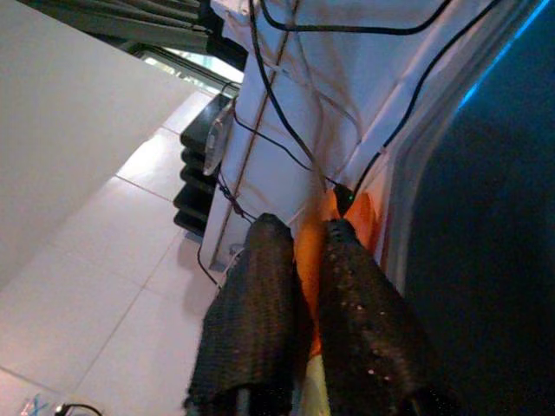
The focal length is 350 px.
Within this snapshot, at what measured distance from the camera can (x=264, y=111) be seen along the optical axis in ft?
1.716

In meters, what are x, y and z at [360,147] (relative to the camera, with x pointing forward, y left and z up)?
(0.526, -0.126, 0.085)

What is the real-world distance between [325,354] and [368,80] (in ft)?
1.449

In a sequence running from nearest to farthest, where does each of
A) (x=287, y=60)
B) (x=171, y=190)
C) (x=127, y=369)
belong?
(x=287, y=60)
(x=127, y=369)
(x=171, y=190)

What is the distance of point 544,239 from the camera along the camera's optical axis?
33.4 centimetres

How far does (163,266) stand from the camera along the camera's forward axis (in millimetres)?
952

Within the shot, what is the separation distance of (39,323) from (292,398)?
0.973 meters

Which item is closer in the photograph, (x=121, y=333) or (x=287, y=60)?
(x=287, y=60)

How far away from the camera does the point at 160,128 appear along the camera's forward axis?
48.43 inches

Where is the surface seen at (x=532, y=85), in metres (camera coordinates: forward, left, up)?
(0.306, -0.227, 0.105)

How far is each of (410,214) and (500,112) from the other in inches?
5.04

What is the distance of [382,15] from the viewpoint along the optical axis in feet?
1.255

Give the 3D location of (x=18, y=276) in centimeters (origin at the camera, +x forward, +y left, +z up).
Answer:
(85.1, 64.2, -18.3)

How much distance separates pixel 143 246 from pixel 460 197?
0.847 m

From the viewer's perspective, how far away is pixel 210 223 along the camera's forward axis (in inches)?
32.25

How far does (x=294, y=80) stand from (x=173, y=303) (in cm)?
68.1

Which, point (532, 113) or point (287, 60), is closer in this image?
point (532, 113)

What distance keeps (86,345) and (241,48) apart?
0.753m

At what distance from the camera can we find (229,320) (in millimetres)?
61

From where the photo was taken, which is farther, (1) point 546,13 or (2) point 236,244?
(2) point 236,244

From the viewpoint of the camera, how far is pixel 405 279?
29.7 centimetres

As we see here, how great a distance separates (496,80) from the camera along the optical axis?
316 millimetres

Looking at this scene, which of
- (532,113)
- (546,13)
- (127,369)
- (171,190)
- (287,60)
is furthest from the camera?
(171,190)
